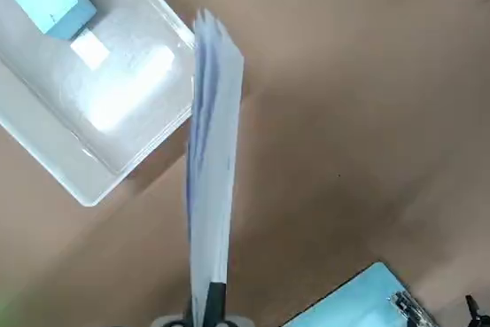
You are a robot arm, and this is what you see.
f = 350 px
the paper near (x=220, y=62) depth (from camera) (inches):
5.6
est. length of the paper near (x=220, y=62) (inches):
4.6
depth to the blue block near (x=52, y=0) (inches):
15.9
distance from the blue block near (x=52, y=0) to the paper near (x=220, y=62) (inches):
14.8
